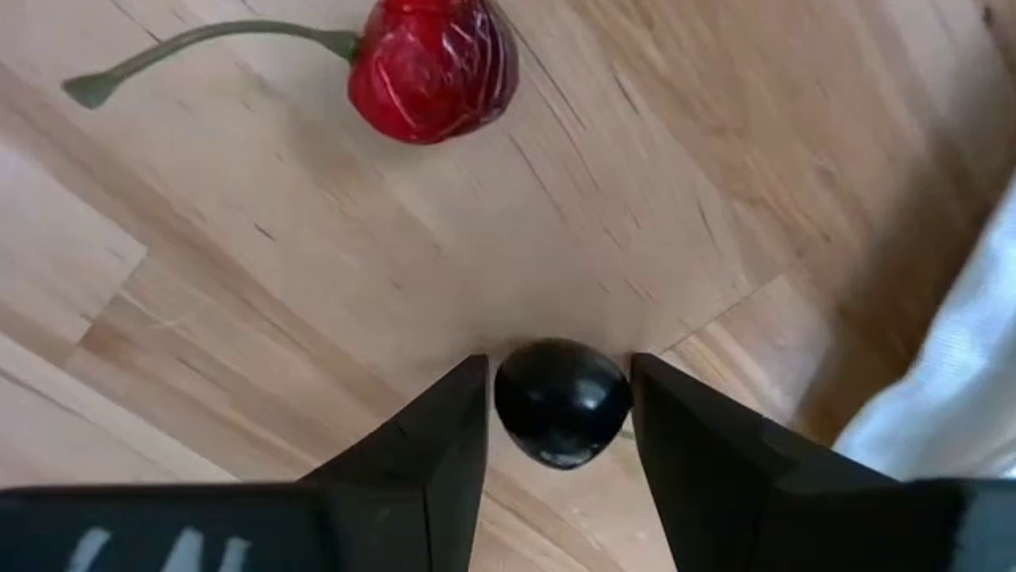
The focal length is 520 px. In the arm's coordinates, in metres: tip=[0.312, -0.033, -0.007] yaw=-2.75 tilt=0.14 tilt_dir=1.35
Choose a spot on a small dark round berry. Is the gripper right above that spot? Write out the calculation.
Small dark round berry: pixel (559, 401)
Where the gripper would land: (568, 374)
Gap right in the picture ≈ -0.001 m
Gap up in the picture ≈ 0.005 m, ignoring height (the point only appears below the landing spot because of the viewpoint)
Picture right, in the arm's axes = (cos(yaw), sin(yaw)) = (cos(-2.75), sin(-2.75)) = (-0.924, -0.382)
Picture up, in the arm's axes = (-sin(yaw), cos(yaw)) = (0.382, -0.924)
Move = gap right · picture right + gap up · picture up = -0.001 · (-0.924, -0.382) + 0.005 · (0.382, -0.924) = (0.003, -0.004) m
Target = tip + move = (0.312, -0.033) + (0.003, -0.004) = (0.315, -0.037) m
Length of the move = √(0.003² + (-0.004)²) = 0.005 m
Lined up (within 0.02 m)? 0.005 < 0.02, so yes
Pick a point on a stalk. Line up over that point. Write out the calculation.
Stalk: pixel (335, 42)
Where the gripper would land: (568, 374)
Gap right in the picture ≈ -0.040 m
Gap up in the picture ≈ 0.064 m
Picture right, in the arm's axes = (cos(yaw), sin(yaw)) = (cos(-2.75), sin(-2.75)) = (-0.924, -0.382)
Picture up, in the arm's axes = (-sin(yaw), cos(yaw)) = (0.382, -0.924)
Move = gap right · picture right + gap up · picture up = -0.040 · (-0.924, -0.382) + 0.064 · (0.382, -0.924) = (0.061, -0.044) m
Target = tip + move = (0.312, -0.033) + (0.061, -0.044) = (0.373, -0.077) m
Length of the move = √(0.061² + (-0.044)²) = 0.075 m
Lined up before the move (within 0.02 m)? 0.075 ≥ 0.02, so no
